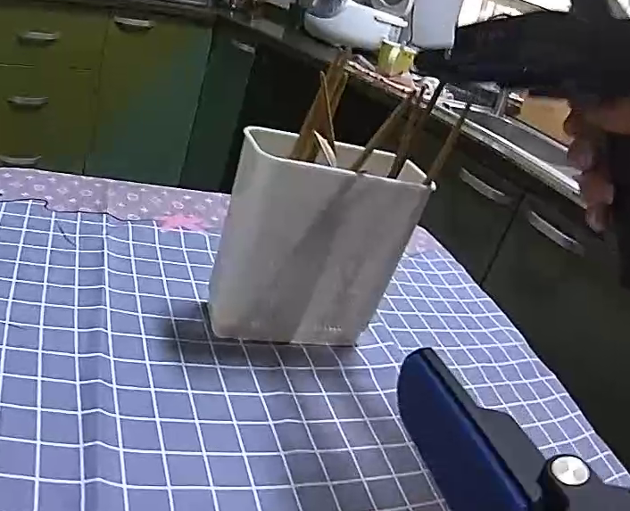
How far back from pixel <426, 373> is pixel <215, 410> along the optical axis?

My estimate is 25.2 centimetres.

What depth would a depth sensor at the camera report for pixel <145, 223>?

It's about 54.2 centimetres away.

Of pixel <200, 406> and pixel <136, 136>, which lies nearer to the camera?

Looks like pixel <200, 406>.

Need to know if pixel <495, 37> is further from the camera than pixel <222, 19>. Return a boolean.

false

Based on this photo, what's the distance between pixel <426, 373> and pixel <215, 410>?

Straight line: 27.9 centimetres.

